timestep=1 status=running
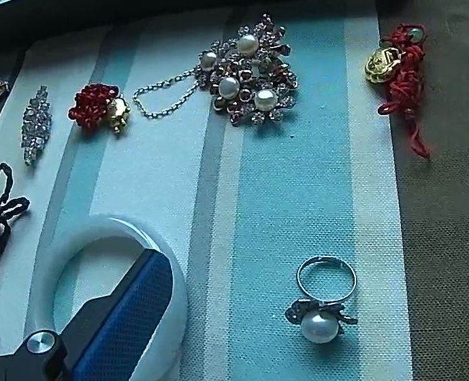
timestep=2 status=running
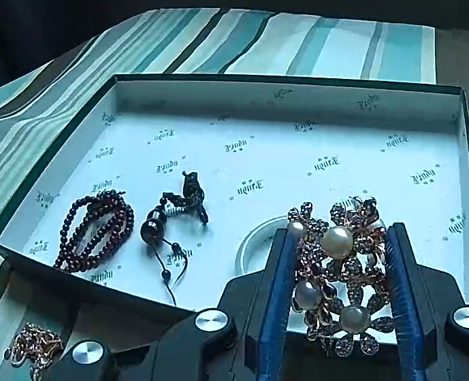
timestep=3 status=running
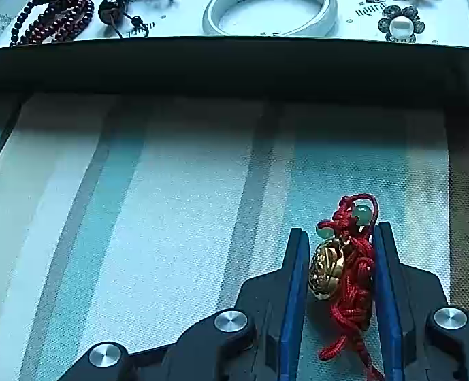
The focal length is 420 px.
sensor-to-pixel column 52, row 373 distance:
13.9cm
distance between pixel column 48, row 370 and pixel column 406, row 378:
13.2cm
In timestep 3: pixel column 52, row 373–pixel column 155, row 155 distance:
10.0cm
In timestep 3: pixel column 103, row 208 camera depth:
17.0cm
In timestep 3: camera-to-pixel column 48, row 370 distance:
14.0cm
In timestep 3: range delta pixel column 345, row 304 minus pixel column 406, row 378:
4.5cm
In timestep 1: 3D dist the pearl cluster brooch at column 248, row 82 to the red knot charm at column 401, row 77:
6.2cm
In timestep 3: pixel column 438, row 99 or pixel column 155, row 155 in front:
pixel column 438, row 99
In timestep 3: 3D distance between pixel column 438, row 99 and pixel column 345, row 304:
9.2cm
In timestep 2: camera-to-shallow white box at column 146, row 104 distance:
40.6cm
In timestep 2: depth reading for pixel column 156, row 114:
39.9cm
